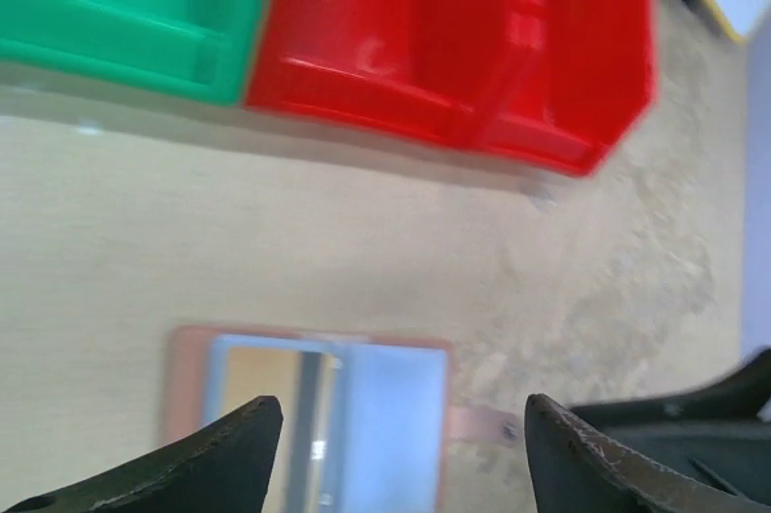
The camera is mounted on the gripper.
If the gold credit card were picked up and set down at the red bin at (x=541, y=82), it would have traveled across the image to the right.
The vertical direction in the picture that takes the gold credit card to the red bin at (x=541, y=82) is up.
